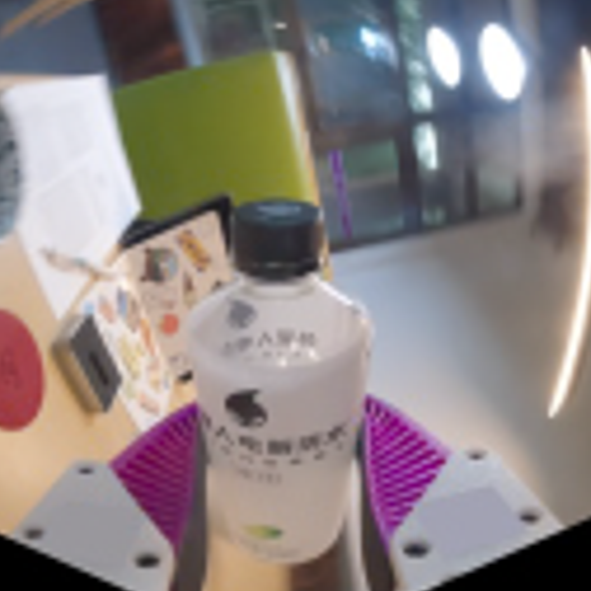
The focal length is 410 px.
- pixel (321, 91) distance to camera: 2.64 m
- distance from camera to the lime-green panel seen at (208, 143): 1.02 m
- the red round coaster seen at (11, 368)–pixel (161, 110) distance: 0.93 m
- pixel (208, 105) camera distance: 0.99 m
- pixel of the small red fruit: not in the image
